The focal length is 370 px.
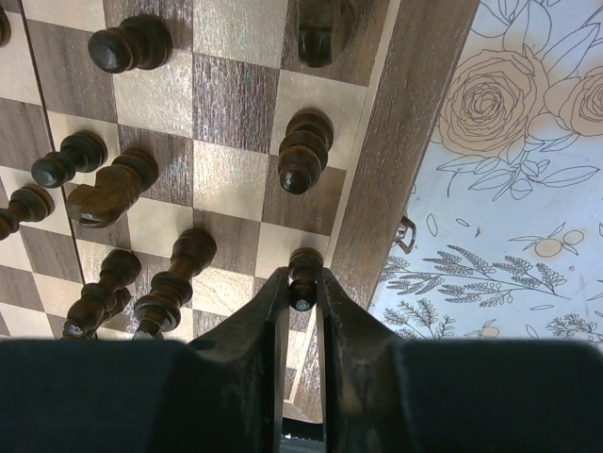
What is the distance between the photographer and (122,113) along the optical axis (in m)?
0.137

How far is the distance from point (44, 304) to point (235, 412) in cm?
20.1

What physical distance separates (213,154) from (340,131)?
0.049 m

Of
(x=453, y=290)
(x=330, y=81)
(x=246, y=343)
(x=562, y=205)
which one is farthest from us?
(x=453, y=290)

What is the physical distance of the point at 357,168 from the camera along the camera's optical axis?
137mm

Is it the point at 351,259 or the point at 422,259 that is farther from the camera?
the point at 422,259

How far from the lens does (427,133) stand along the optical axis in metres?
0.127

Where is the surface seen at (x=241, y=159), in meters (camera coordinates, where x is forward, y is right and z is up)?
(0.142, -0.024, 0.027)

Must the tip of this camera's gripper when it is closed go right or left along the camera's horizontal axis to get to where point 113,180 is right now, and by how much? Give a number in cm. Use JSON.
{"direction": "left", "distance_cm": 6.5}

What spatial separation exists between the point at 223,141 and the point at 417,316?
0.142 meters

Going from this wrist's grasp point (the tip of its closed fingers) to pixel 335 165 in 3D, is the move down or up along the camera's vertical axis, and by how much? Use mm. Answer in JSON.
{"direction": "up", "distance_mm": 44}

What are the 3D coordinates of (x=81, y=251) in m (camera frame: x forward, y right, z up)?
(0.178, -0.109, -0.010)

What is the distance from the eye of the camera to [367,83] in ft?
0.397

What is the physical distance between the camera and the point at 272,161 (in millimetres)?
140

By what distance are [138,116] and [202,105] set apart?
0.086ft

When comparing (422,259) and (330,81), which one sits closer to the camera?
(330,81)

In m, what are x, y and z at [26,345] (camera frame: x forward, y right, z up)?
(0.034, -0.026, -0.011)

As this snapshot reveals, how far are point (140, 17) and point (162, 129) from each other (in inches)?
1.47

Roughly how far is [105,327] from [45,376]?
0.664ft

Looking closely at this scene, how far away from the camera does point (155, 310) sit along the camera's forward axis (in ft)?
0.409

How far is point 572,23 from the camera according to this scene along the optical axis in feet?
0.410

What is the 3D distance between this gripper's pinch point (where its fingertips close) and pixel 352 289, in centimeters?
3.2

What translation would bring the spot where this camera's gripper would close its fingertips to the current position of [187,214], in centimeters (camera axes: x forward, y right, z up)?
(0.9, -4.9, 2.6)

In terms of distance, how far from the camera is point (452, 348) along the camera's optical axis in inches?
1.31

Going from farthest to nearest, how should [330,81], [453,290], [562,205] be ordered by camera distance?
[453,290] > [562,205] > [330,81]

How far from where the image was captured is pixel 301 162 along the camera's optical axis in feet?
0.325

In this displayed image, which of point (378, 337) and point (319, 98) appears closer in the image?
point (378, 337)
